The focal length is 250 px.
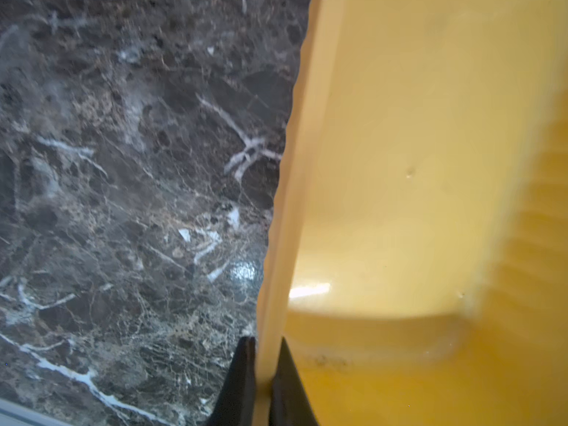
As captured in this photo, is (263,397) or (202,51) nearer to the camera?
(263,397)

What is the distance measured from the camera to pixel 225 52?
0.495 ft

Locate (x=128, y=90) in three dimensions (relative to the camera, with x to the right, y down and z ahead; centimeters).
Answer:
(-10.7, -7.9, 15.9)

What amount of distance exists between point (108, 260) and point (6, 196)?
9.8cm

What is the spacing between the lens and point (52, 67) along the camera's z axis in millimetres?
158

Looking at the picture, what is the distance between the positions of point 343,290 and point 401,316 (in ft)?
0.14

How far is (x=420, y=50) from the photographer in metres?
0.14

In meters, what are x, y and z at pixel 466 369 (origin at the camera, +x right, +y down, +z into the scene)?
(0.115, 0.093, 0.170)

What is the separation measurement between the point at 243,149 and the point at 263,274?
8.3cm

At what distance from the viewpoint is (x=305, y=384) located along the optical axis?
14.8 centimetres

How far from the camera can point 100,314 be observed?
0.651 ft

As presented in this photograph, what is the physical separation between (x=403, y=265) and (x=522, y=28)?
13.6cm

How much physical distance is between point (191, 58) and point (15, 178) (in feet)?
0.56

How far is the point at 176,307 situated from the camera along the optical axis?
0.19 metres

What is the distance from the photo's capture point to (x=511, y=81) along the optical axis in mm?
147

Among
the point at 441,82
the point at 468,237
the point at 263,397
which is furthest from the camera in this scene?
the point at 468,237

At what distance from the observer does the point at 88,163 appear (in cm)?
17.1

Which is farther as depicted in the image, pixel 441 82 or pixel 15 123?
pixel 15 123

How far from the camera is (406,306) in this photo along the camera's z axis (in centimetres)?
17.4

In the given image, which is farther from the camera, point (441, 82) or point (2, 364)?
point (2, 364)

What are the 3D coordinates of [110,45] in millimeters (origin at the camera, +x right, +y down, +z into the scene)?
(-116, -105, 153)

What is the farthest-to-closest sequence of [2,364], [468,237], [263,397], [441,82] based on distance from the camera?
[2,364], [468,237], [441,82], [263,397]

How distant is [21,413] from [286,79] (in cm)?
38.7
